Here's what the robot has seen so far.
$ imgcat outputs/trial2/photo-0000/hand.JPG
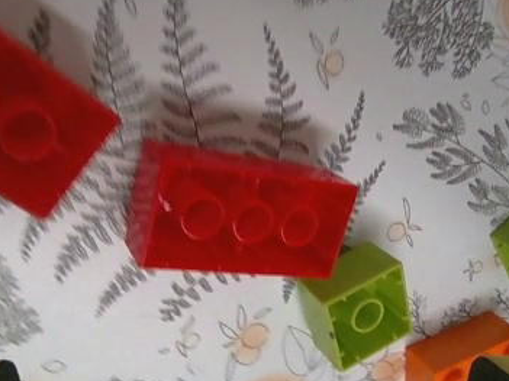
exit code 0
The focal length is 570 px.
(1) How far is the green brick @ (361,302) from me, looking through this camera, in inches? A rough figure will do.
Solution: 8 inches
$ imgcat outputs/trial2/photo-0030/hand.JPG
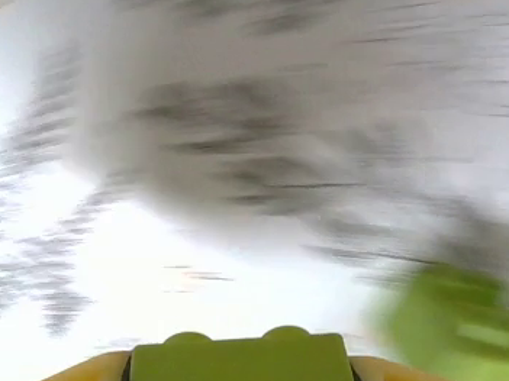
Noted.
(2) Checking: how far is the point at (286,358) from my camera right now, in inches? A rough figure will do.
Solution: 3 inches
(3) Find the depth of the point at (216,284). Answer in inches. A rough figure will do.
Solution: 5 inches
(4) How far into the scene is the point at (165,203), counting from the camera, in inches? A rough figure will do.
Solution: 5 inches
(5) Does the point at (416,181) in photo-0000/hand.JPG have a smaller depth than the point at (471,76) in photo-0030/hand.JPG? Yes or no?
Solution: no
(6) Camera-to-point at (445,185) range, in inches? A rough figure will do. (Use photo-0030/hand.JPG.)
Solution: 5 inches
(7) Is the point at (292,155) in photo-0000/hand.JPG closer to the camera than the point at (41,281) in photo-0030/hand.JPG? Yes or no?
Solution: no
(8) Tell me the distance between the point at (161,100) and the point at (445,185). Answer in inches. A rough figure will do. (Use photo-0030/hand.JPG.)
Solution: 3 inches
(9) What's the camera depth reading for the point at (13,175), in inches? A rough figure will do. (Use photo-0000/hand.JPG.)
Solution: 5 inches
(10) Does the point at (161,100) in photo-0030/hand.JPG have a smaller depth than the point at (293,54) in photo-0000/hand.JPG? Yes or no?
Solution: yes
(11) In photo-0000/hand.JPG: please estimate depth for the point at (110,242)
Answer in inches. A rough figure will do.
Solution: 7 inches
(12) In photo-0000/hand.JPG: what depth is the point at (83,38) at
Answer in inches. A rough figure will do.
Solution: 6 inches
